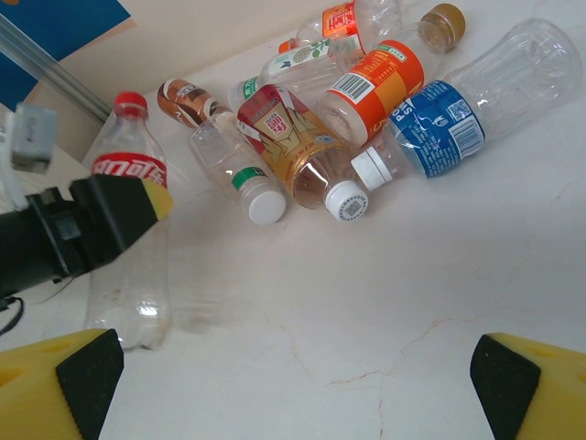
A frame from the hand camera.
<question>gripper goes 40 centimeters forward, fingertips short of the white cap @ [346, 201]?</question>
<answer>No.</answer>
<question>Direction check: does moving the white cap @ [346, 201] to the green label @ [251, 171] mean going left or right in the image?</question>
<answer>Left.</answer>
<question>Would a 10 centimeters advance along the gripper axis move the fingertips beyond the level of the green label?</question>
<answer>No.</answer>
